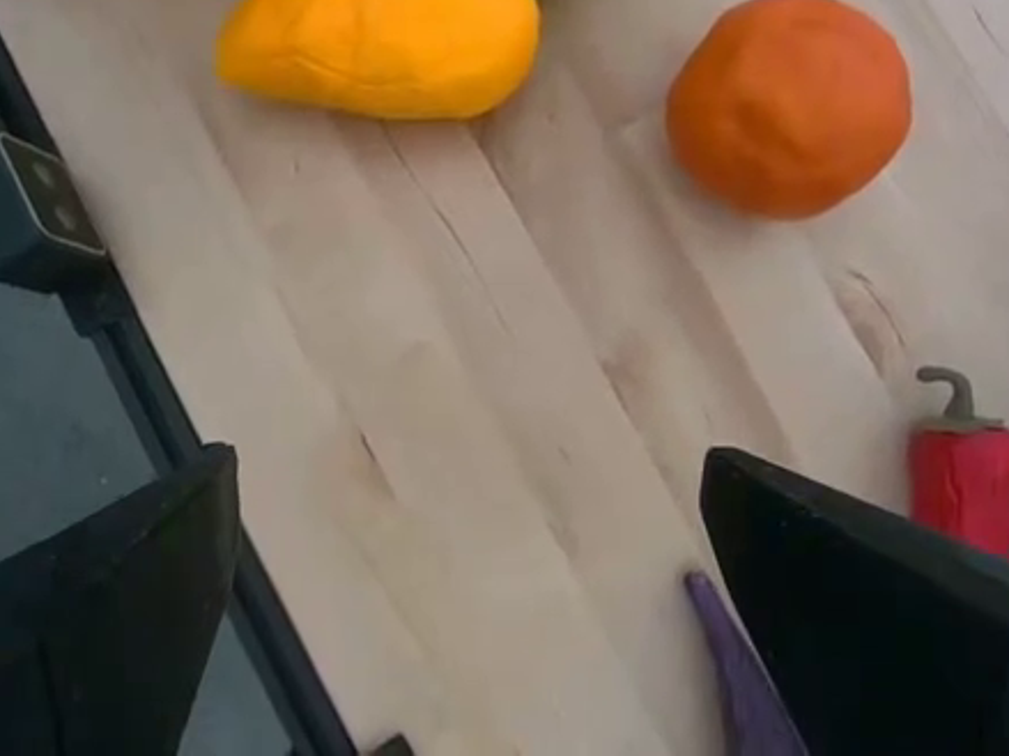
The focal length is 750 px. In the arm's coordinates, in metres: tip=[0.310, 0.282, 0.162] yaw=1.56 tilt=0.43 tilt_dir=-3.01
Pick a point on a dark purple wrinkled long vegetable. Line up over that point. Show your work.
Dark purple wrinkled long vegetable: at (743, 676)
Spot straight below the gripper: (470, 429)
Error right in the image ≈ 0.099 m
Error up in the image ≈ -0.088 m
Image right, in the arm's axes = (cos(yaw), sin(yaw)) = (cos(1.56), sin(1.56)) = (0.011, 1.000)
Image up, in the arm's axes = (-sin(yaw), cos(yaw)) = (-1.000, 0.011)
Move = error right × image right + error up × image up = 0.099 × (0.011, 1.000) + (-0.088) × (-1.000, 0.011) = (0.089, 0.098) m
Goal = tip + move = (0.310, 0.282) + (0.089, 0.098) = (0.399, 0.380) m
Length of the move = √(0.089² + 0.098²) = 0.132 m
Lined up before the move (within 0.02 m)? 0.132 ≥ 0.02, so no
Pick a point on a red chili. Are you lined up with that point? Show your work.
Red chili: at (966, 453)
Spot straight below the gripper: (470, 429)
Error right in the image ≈ 0.171 m
Error up in the image ≈ -0.006 m
Image right, in the arm's axes = (cos(yaw), sin(yaw)) = (cos(1.56), sin(1.56)) = (0.011, 1.000)
Image up, in the arm's axes = (-sin(yaw), cos(yaw)) = (-1.000, 0.011)
Move = error right × image right + error up × image up = 0.171 × (0.011, 1.000) + (-0.006) × (-1.000, 0.011) = (0.008, 0.171) m
Goal = tip + move = (0.310, 0.282) + (0.008, 0.171) = (0.318, 0.453) m
Length of the move = √(0.008² + 0.171²) = 0.171 m
Lined up (within 0.02 m)? 0.171 ≥ 0.02, so no
